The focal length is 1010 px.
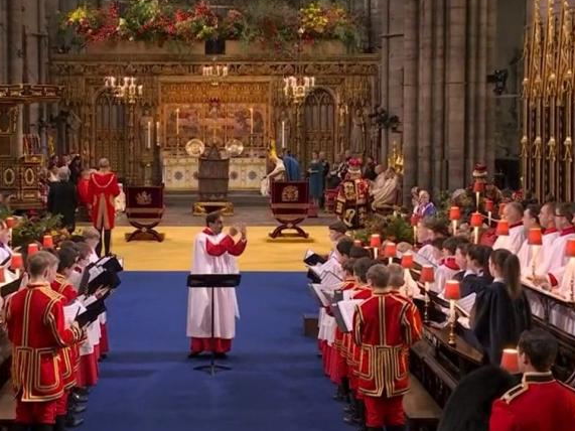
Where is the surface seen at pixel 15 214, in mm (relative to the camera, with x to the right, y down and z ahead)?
(-5328, -5, 19532)

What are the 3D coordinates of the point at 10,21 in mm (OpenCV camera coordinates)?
(-6725, -4711, 24060)

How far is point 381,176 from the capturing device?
23280 mm

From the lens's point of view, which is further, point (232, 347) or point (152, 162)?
point (152, 162)

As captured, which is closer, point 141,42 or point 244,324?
point 244,324

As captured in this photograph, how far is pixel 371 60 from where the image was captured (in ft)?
107

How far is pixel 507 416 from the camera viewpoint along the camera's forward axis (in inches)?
191

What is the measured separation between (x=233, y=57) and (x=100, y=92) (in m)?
4.41

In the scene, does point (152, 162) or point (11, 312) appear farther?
point (152, 162)

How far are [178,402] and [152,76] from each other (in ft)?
75.5

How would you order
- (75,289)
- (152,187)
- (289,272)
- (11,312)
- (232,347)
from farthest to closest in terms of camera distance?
1. (152,187)
2. (289,272)
3. (232,347)
4. (75,289)
5. (11,312)

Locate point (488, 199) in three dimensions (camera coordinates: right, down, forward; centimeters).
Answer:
(354, -28, 1810)

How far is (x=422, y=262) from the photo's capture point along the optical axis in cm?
1110

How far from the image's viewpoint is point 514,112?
1368 inches

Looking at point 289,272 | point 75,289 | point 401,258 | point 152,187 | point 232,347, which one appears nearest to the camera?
point 75,289

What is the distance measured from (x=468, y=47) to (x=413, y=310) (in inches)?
672

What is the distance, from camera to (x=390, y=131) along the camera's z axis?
97.2 feet

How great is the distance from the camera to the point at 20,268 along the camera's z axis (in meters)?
11.2

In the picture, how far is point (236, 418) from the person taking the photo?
996 centimetres

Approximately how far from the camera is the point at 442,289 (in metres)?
10.6

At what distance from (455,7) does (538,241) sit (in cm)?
1431

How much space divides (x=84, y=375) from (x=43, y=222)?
236 inches

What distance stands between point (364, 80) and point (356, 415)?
23.6 metres
